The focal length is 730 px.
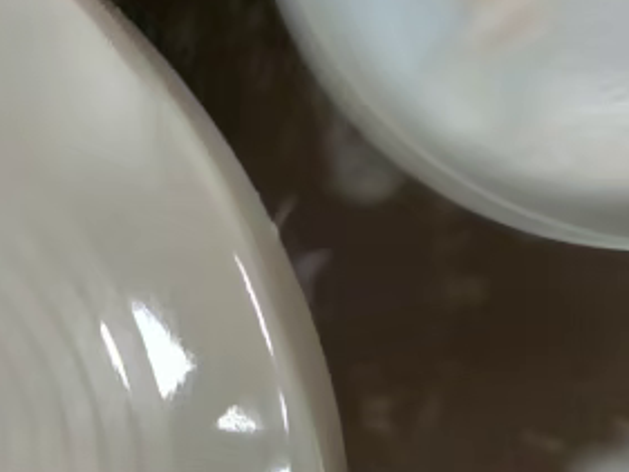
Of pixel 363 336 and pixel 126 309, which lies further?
pixel 363 336

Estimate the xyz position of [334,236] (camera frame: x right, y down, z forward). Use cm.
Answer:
(0.6, 0.0, 19.3)

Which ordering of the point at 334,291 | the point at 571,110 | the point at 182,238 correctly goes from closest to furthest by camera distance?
the point at 182,238 < the point at 571,110 < the point at 334,291

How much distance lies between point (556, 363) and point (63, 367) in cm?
12.0

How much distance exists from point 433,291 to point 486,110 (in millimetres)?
48

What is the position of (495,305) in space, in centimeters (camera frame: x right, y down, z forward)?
(4.6, 1.8, 18.3)

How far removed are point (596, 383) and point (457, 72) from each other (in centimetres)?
8.5

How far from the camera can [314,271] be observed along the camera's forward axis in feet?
0.638

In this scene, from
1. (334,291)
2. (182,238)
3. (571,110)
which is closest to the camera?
(182,238)

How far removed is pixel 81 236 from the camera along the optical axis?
0.111 meters

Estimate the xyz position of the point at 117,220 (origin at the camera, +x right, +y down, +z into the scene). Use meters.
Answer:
(-0.029, -0.002, 0.109)

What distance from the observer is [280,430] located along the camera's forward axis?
105mm

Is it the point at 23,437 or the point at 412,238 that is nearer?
the point at 23,437

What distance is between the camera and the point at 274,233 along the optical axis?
7.76 inches

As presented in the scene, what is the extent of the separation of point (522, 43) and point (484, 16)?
0.037 ft

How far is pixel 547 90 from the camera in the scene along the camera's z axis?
17.4 centimetres

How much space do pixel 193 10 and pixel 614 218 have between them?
123 mm

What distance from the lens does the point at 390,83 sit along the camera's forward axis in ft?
0.607

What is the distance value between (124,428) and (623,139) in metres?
0.130

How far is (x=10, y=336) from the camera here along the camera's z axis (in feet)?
0.388

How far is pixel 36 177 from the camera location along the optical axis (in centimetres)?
11.2

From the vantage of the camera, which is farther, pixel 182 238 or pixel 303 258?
pixel 303 258

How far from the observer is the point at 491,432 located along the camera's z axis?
18.5cm
